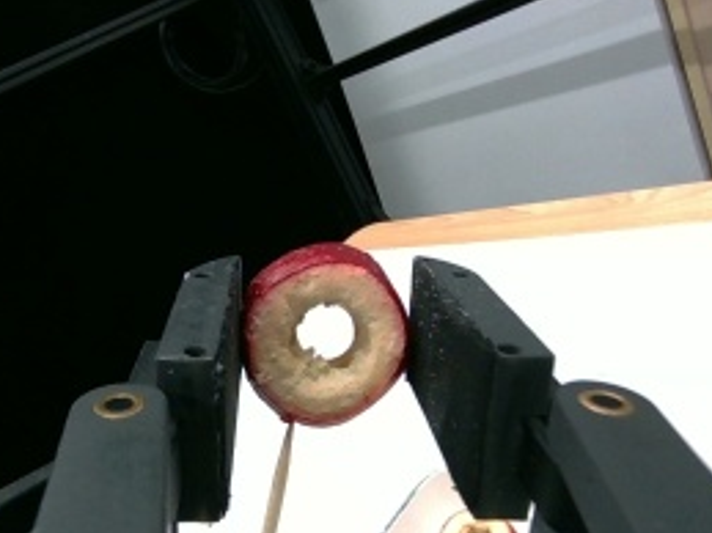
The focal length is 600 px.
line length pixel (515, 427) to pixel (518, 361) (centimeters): 0.9
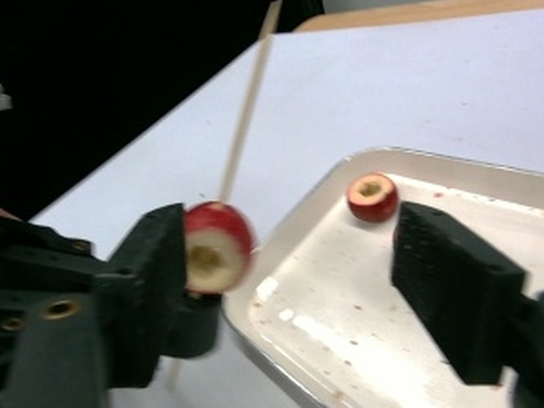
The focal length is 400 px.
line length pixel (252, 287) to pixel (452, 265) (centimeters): 16.6
